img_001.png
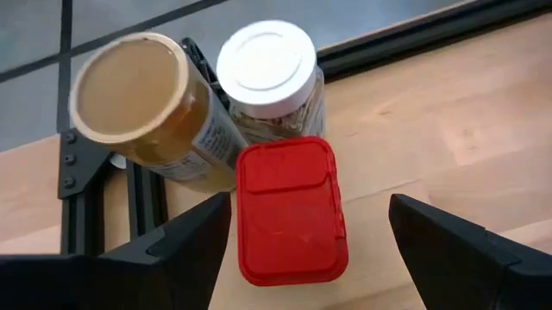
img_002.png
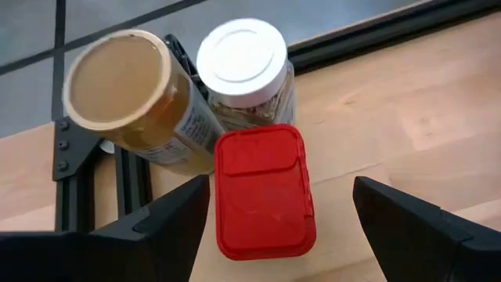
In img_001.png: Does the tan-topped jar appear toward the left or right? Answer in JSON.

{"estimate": "left"}

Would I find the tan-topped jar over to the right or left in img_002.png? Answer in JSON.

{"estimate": "left"}

